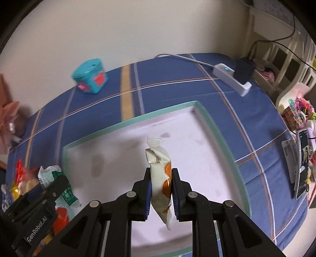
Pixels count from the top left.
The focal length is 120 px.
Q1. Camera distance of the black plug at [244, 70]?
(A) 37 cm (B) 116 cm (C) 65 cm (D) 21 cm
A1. (D)

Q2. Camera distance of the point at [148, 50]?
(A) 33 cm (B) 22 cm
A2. (A)

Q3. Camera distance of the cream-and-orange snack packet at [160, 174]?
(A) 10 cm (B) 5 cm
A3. (A)

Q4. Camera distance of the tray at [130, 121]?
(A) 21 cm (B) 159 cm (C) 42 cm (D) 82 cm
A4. (A)

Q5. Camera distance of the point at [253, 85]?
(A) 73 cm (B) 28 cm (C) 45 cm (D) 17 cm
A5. (B)

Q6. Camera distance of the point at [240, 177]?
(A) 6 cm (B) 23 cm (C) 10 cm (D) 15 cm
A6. (D)

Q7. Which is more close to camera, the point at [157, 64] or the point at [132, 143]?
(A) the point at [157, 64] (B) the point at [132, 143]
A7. (B)

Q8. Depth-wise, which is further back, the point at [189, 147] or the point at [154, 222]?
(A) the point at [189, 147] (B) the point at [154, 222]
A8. (A)

